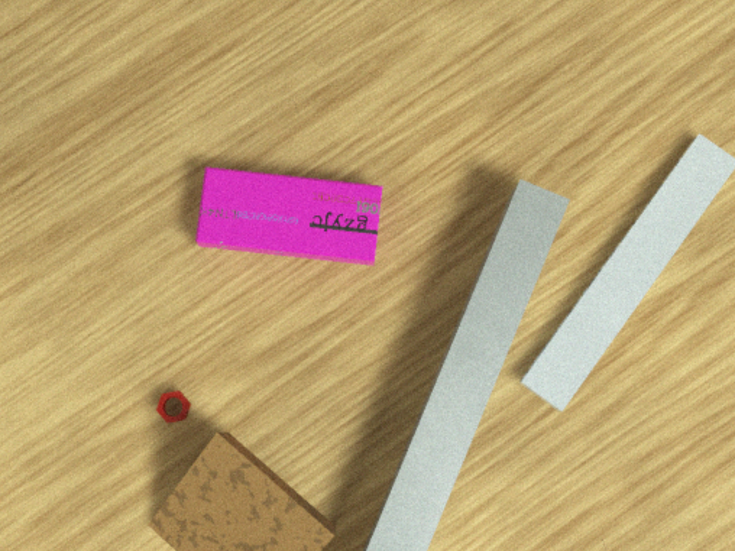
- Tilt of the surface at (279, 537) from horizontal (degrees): 40
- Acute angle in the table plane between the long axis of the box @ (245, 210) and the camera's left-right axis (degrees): 6
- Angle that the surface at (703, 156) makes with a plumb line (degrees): 90
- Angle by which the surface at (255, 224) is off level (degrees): 0
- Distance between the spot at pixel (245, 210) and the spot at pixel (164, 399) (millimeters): 67
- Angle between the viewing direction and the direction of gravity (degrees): 8
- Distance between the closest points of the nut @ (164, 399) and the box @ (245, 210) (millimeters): 49
